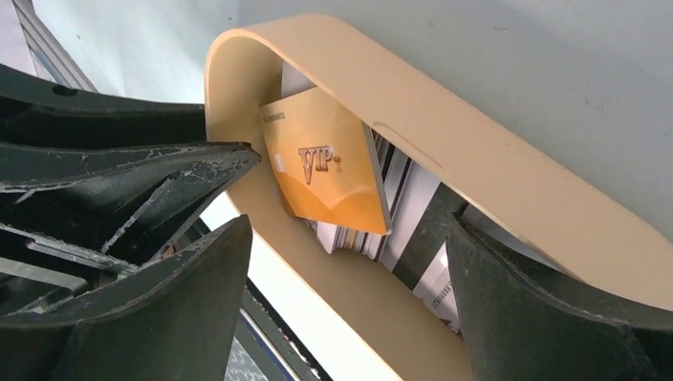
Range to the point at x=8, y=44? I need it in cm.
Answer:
Somewhere near 52.7 cm.
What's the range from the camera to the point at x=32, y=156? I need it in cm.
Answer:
15.6 cm from the camera.
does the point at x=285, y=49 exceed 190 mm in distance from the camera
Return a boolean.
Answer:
false
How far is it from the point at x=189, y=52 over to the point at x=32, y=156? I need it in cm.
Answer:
Around 12.7 cm.
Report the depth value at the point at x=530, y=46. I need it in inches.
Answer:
The depth is 4.5 in.
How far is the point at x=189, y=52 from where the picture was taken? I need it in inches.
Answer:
The depth is 10.2 in.
